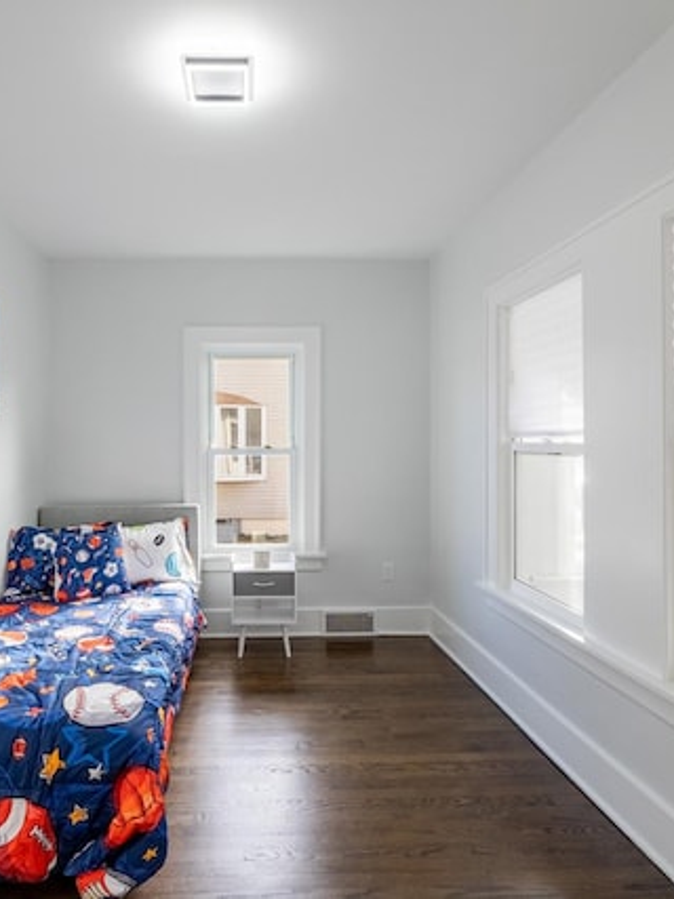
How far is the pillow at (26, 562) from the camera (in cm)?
341.0
